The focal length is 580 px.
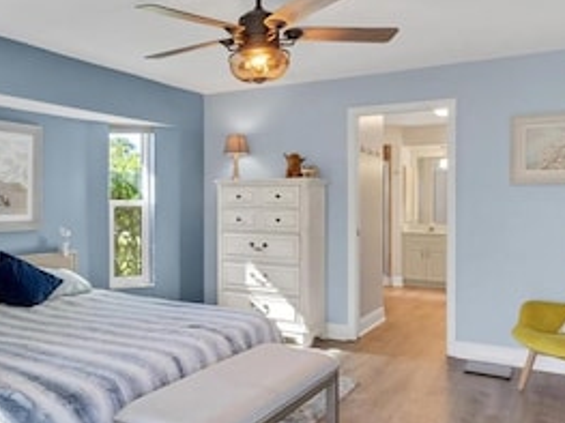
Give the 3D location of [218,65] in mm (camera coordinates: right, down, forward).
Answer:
(-562, -1206, 4733)

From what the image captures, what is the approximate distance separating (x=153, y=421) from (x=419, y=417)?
6.72 feet

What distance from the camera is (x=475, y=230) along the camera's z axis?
506cm

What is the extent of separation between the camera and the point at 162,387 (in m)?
2.61

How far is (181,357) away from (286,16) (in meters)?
1.69

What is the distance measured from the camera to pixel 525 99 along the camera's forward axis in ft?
16.0

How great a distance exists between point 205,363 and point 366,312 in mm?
3289

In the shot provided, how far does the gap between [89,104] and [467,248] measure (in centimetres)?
330

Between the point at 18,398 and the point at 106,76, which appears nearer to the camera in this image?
the point at 18,398

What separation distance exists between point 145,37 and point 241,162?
231 centimetres

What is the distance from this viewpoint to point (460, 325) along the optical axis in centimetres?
512

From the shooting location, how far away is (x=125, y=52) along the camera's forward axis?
13.8 feet

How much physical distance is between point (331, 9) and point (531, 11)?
4.02 ft

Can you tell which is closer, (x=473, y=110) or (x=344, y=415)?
(x=344, y=415)

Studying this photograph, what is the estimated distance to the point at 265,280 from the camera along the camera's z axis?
5.36 metres

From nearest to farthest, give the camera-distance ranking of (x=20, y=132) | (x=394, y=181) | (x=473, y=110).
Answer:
(x=20, y=132)
(x=473, y=110)
(x=394, y=181)

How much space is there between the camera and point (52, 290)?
12.9 feet

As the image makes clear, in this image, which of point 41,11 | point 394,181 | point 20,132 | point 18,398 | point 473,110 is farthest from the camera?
point 394,181

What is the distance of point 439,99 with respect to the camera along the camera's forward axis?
5118 mm

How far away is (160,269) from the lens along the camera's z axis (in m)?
5.63

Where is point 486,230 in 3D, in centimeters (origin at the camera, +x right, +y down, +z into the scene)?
(157, 15, 503)

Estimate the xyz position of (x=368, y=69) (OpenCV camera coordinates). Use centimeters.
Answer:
(69, -123, 519)

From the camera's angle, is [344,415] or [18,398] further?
[344,415]
